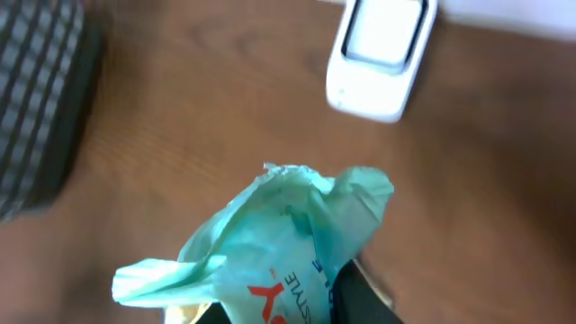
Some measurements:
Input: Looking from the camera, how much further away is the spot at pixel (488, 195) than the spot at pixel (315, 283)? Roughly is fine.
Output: around 23 cm
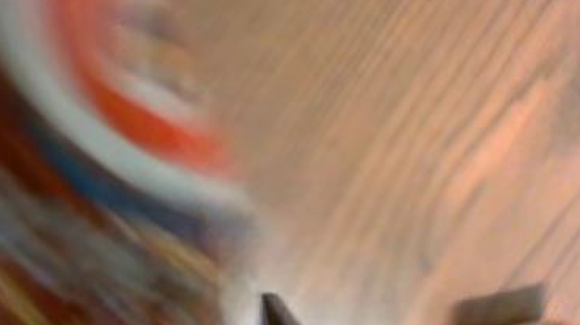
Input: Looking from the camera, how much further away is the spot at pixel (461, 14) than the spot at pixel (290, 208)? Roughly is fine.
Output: around 4 cm
